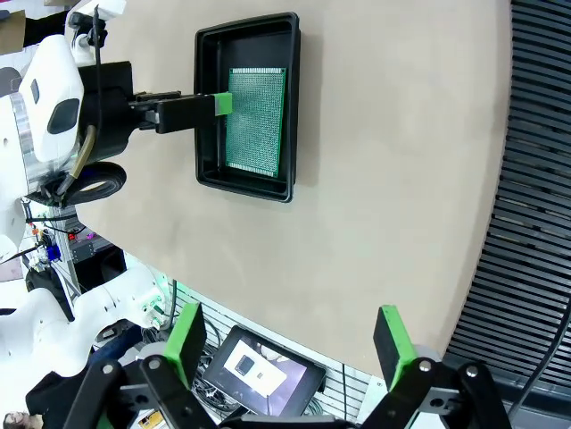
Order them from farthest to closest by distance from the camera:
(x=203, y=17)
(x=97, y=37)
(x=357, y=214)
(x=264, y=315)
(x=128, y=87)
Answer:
(x=264, y=315), (x=203, y=17), (x=357, y=214), (x=128, y=87), (x=97, y=37)

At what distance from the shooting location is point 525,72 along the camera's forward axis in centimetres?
16.9

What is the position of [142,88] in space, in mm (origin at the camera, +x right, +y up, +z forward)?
(-231, 218, 451)

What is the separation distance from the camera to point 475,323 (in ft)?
0.817

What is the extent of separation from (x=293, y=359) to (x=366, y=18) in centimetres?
61.1

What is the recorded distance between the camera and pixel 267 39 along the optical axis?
0.306 metres

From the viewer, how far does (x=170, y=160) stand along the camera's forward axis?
456mm

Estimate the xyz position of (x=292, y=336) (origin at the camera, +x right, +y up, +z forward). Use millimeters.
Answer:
(10, -156, 423)

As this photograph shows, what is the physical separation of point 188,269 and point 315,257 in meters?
0.252

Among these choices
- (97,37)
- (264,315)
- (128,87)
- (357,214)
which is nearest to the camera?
(97,37)

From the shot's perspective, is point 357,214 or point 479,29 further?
point 357,214

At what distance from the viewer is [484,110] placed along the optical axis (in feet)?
0.709

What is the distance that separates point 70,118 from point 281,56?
0.717 feet

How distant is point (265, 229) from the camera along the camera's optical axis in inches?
15.38

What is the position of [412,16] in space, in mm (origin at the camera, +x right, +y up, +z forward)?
(111, 180, 221)

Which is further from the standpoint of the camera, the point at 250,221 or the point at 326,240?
the point at 250,221

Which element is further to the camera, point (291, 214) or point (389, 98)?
point (291, 214)

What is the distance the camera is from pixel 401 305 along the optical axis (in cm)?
31.5

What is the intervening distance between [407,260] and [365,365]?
15.7 cm

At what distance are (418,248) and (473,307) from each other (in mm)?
78

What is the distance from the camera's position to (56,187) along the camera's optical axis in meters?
0.204

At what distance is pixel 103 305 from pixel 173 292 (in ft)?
0.699

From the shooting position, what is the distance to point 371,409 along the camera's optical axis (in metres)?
0.549
